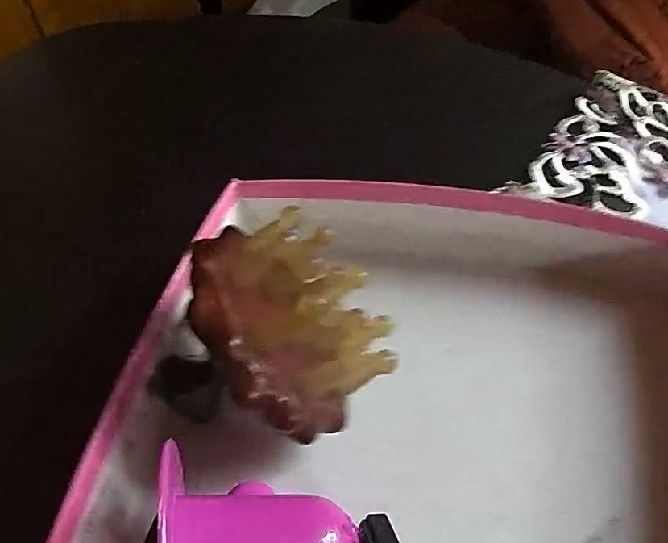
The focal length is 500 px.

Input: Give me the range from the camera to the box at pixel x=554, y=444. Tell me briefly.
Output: 13.5 centimetres.
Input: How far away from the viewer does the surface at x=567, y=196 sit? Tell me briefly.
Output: Maybe 21.5 centimetres.
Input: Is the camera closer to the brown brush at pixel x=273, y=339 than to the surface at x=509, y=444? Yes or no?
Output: yes
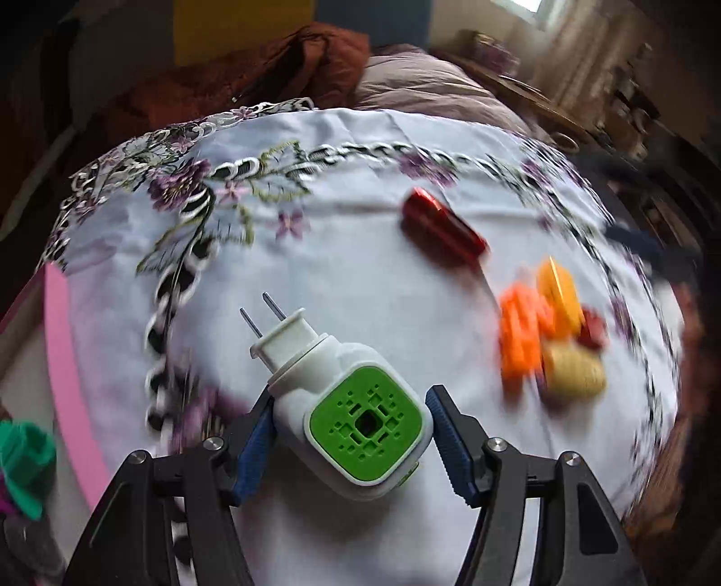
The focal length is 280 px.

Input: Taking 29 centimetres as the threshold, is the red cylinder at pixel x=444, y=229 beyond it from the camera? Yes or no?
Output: no
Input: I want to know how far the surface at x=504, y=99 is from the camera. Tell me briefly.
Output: Depth: 57.8 centimetres.
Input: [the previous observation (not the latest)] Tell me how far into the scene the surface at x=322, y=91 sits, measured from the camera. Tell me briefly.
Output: Maybe 30.0 centimetres.
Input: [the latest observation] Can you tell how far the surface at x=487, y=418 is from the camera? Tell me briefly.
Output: Depth: 14.0 centimetres.
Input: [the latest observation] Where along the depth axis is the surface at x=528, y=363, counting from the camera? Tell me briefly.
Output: Maybe 13.9 centimetres.
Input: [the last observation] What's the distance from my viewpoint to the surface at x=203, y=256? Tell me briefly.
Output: That's 15.6 centimetres.
